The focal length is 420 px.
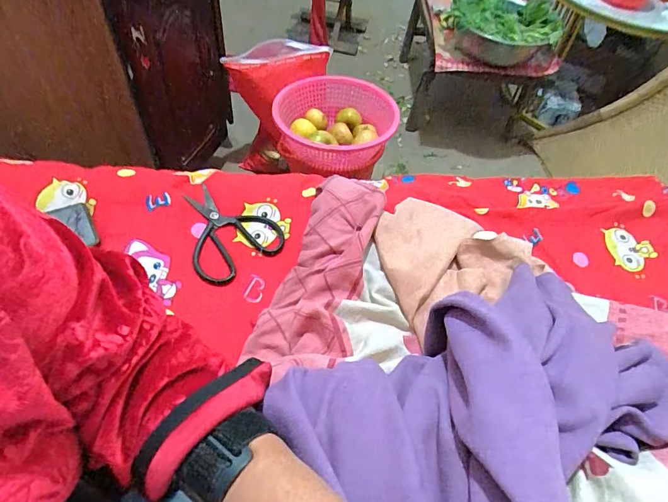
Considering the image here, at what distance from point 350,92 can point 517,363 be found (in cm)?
93.3

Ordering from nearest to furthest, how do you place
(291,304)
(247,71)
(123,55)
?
1. (291,304)
2. (123,55)
3. (247,71)

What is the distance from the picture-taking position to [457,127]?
1760 mm

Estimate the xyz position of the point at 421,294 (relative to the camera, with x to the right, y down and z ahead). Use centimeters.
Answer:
(10.0, 4.9, 47.6)

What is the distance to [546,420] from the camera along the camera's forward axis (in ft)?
0.870

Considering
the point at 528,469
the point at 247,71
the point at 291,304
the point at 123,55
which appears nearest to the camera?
the point at 528,469

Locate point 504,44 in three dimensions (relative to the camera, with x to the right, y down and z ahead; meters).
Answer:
(0.507, -0.614, 1.249)

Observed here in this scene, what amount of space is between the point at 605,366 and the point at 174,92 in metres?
1.201

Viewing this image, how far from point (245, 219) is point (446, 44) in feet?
3.627

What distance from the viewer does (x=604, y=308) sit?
1.628 feet

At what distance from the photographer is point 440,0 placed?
1960 mm

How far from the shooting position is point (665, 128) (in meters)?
1.321

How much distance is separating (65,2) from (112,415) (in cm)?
89.4

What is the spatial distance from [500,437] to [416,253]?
0.276m

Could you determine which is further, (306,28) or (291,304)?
(306,28)

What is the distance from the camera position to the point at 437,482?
0.842ft

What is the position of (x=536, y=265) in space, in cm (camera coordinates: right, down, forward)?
(24.7, 1.7, 51.2)

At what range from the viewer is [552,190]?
27.28 inches

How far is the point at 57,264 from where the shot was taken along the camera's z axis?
223mm

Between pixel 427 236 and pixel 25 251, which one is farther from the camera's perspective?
pixel 427 236

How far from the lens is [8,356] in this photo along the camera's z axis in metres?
0.179

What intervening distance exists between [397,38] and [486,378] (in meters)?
2.088

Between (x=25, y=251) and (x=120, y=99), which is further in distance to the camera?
(x=120, y=99)
